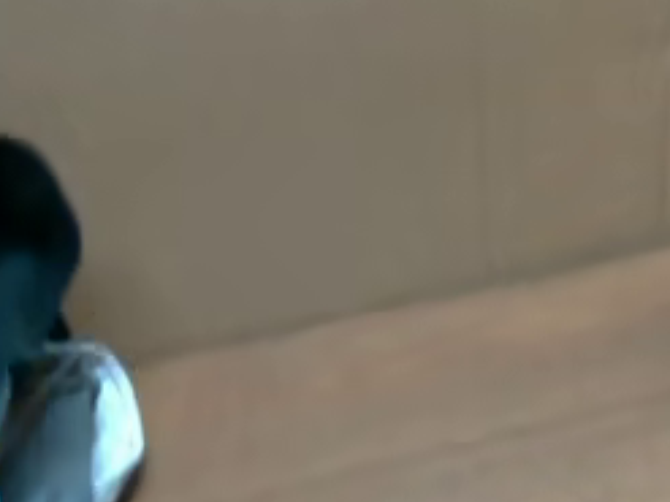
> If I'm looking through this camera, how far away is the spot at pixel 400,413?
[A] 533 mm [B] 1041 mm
[A] 533 mm
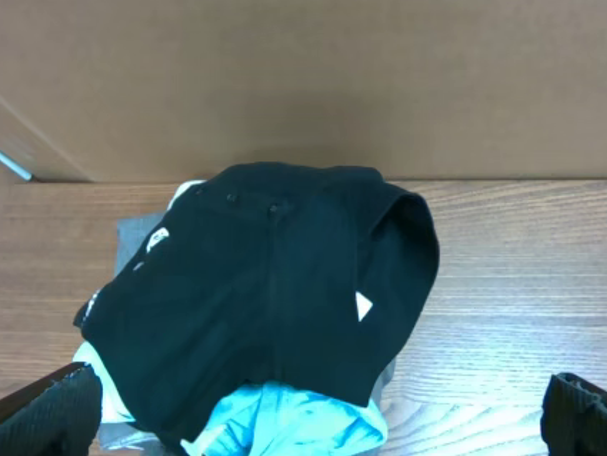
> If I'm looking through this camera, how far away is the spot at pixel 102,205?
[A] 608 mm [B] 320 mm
[A] 608 mm
